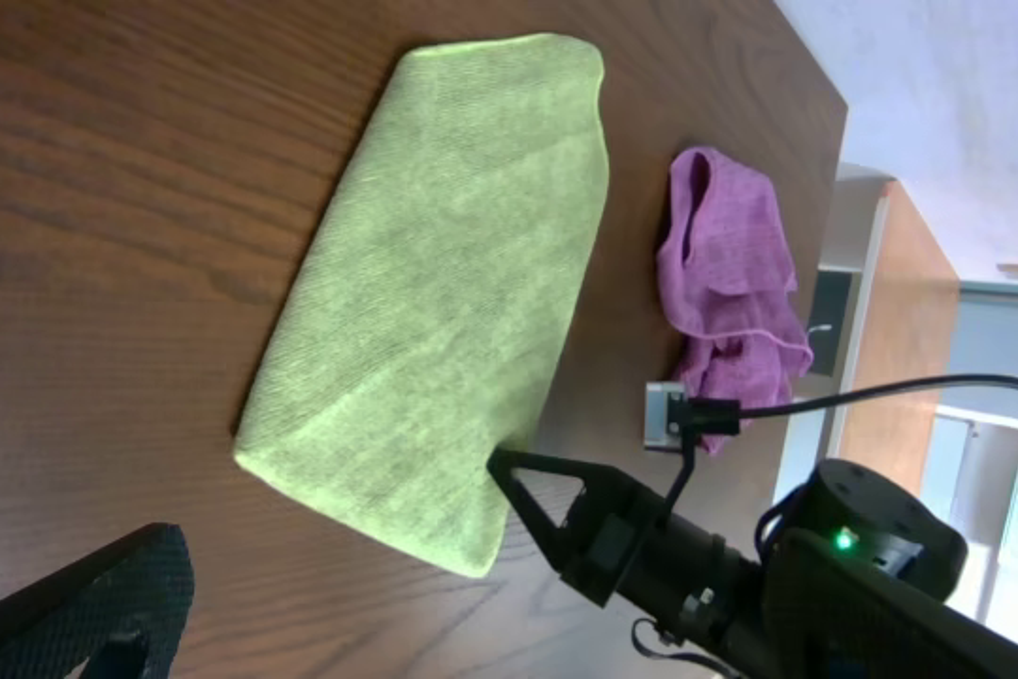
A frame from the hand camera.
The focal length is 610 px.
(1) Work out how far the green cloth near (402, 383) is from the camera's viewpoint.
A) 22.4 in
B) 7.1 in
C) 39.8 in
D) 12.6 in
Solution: D)
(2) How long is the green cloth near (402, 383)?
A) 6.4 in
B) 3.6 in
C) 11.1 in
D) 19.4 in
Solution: C)
